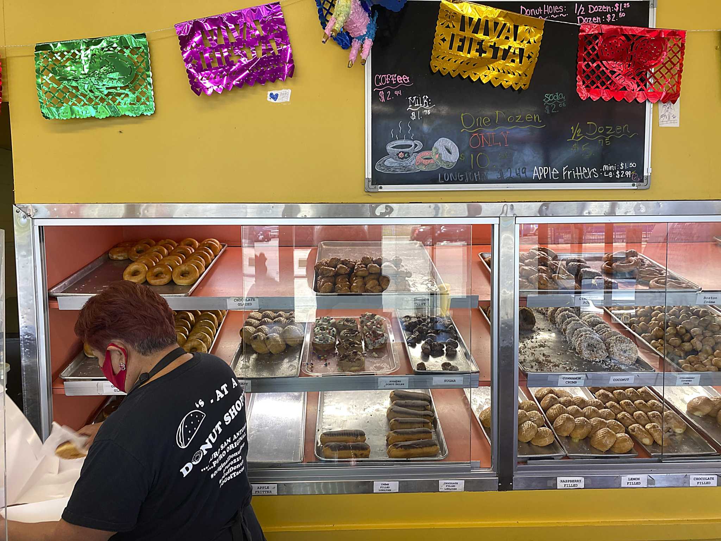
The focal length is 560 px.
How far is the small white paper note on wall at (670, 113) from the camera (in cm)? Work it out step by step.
Edge pixels: (668, 102), (668, 127)
True size ~ 11.5 cm
Size in the image = 127 - 102 = 25 px
Distance = focal length * true size / size in the image = 560 * 11.5 / 25 = 257.6 cm
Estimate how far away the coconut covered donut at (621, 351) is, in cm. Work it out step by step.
Edge pixels: (606, 348), (638, 348)
True size ~ 15.7 cm
Size in the image = 638 - 606 = 32 px
Distance = focal length * true size / size in the image = 560 * 15.7 / 32 = 274.8 cm
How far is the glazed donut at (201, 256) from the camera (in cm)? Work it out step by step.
Edge pixels: (191, 253), (211, 261)
True size ~ 11.8 cm
Size in the image = sqrt((211 - 191)**2 + (261 - 253)**2) = 22 px
Distance = focal length * true size / size in the image = 560 * 11.8 / 22 = 300.4 cm
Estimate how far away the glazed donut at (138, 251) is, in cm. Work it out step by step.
Edge pixels: (128, 258), (147, 243)
True size ~ 13.4 cm
Size in the image = sqrt((147 - 128)**2 + (258 - 243)**2) = 24 px
Distance = focal length * true size / size in the image = 560 * 13.4 / 24 = 312.7 cm
